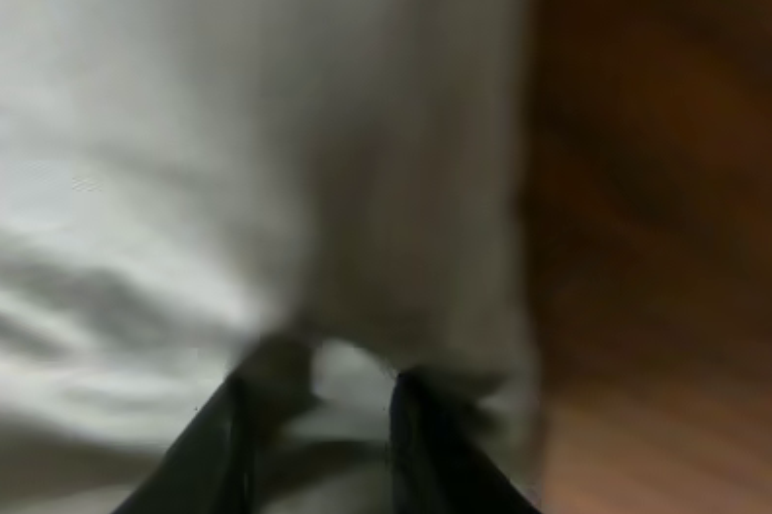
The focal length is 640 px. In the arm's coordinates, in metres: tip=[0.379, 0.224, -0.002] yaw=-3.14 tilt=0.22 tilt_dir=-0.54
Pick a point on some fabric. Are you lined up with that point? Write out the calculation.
Fabric: pixel (108, 79)
Going straight down, the gripper lands at: (323, 402)
Error right in the image ≈ -0.030 m
Error up in the image ≈ 0.051 m
Image right, in the arm's axes = (cos(yaw), sin(yaw)) = (cos(-3.14), sin(-3.14)) = (-1.000, -0.002)
Image up, in the arm's axes = (-sin(yaw), cos(yaw)) = (0.002, -1.000)
Move = error right × image right + error up × image up = -0.030 × (-1.000, -0.002) + 0.051 × (0.002, -1.000) = (0.030, -0.051) m
Target = tip + move = (0.379, 0.224) + (0.030, -0.051) = (0.409, 0.173) m
Length of the move = √(0.030² + (-0.051)²) = 0.059 m
Lined up (within 0.02 m)? 0.059 ≥ 0.02, so no
